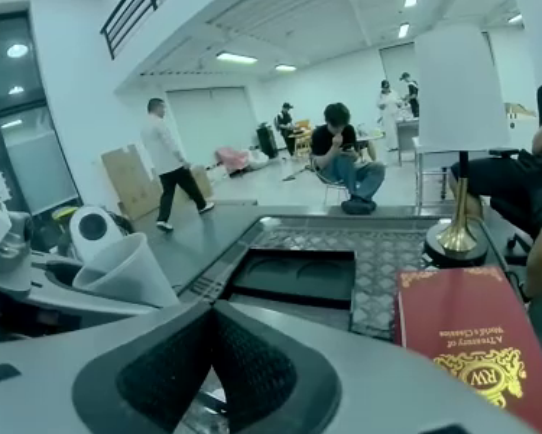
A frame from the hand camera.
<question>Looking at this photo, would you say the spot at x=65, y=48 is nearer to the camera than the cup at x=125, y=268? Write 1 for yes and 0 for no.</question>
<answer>0</answer>
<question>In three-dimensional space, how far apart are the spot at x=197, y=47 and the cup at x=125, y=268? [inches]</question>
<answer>They're about 162.0in apart.</answer>
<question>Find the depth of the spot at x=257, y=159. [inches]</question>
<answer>The camera is 234.0in from the spot at x=257, y=159.</answer>
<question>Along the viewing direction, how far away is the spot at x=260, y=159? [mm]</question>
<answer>It's about 5985mm away.</answer>
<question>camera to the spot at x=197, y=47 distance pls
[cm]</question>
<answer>The camera is 288.1cm from the spot at x=197, y=47.</answer>
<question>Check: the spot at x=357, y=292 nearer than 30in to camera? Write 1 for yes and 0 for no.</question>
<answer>1</answer>
